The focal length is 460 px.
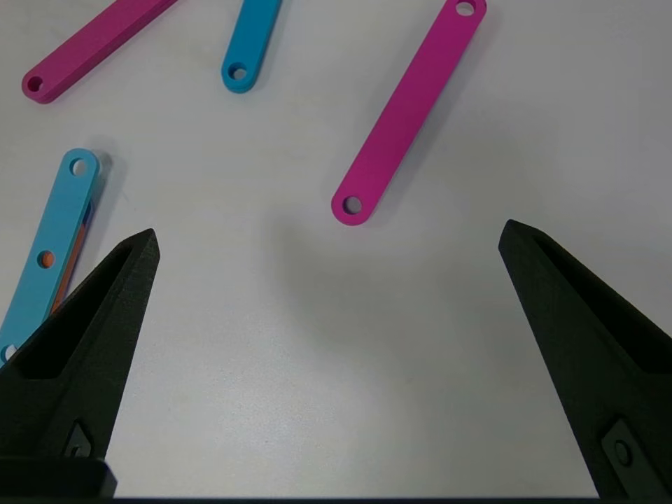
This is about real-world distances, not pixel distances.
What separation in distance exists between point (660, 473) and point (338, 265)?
16.3cm

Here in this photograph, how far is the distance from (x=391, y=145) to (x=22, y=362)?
7.11 inches

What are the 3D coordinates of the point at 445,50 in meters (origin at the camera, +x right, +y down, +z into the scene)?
(0.052, -0.097, 0.225)

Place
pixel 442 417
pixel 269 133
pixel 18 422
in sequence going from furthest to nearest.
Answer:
pixel 269 133
pixel 442 417
pixel 18 422

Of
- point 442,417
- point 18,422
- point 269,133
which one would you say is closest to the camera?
point 18,422

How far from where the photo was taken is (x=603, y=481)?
87mm

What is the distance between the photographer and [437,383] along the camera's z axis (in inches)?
8.53

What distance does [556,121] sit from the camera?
0.232m

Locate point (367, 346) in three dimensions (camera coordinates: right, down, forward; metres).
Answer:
(0.014, 0.045, 0.220)

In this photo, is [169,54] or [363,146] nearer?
[363,146]

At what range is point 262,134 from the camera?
235 mm

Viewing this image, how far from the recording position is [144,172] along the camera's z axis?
233 mm

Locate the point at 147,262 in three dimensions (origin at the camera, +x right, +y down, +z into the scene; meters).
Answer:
(-0.048, 0.003, 0.112)

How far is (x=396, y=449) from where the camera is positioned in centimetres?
21.3

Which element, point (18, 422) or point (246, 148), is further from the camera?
point (246, 148)

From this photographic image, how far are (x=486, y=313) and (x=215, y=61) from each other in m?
0.190

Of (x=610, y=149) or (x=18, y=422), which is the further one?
(x=610, y=149)

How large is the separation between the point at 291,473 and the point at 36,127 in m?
0.228

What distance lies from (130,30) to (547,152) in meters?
0.225

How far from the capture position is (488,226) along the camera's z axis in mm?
226

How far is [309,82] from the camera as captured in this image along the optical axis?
238mm

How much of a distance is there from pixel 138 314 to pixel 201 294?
0.120 meters

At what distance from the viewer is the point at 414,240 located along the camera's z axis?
0.226 m
